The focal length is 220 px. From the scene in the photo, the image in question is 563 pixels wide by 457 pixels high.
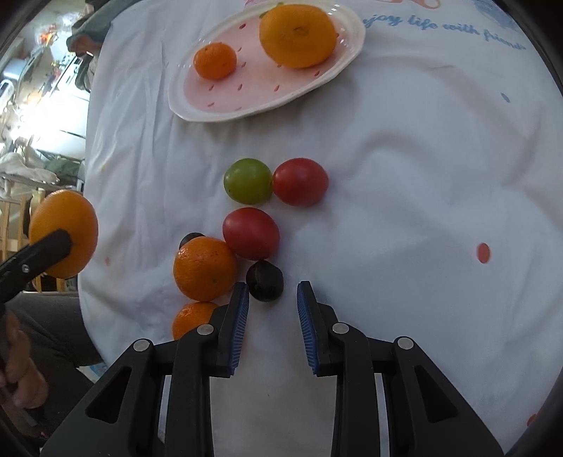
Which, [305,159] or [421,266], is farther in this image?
[305,159]

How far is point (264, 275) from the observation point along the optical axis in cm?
12.3

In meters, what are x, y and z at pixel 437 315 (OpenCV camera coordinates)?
(0.086, 0.043, 0.083)

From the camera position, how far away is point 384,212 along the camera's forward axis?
4.21 inches

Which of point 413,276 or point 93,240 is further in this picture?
point 93,240

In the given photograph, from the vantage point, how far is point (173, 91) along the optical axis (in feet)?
0.565

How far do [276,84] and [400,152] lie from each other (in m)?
0.120

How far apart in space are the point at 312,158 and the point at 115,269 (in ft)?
0.736

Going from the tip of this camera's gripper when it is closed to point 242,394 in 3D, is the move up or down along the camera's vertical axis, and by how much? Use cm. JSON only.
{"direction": "down", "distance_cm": 7.6}

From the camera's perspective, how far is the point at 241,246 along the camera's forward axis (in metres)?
0.132

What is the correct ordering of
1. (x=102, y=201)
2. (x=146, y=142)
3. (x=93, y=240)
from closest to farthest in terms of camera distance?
(x=93, y=240)
(x=146, y=142)
(x=102, y=201)

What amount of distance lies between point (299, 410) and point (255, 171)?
6.14 inches

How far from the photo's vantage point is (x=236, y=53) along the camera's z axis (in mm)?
176

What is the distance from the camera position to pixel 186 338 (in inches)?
2.81

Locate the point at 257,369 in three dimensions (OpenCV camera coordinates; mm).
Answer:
(-10, 89, 122)

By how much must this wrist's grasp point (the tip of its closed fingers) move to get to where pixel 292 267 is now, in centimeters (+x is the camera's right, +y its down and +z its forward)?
(1.1, -1.6, 0.1)

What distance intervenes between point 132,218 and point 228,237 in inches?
5.17

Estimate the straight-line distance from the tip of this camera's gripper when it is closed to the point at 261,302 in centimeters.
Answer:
1.2

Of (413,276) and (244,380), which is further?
(244,380)

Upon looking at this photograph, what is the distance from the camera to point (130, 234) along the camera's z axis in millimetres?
189

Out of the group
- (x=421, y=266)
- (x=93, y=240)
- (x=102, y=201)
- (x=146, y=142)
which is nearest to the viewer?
(x=421, y=266)

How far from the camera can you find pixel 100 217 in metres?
0.215

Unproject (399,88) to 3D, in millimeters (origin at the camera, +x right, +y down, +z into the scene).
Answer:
(86, -99, 103)

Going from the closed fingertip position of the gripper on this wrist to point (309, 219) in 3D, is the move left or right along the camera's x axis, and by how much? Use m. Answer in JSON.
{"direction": "right", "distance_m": 0.021}

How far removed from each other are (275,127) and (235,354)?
0.480 feet

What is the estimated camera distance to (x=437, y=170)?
0.093m

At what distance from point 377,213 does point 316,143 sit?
0.061 meters
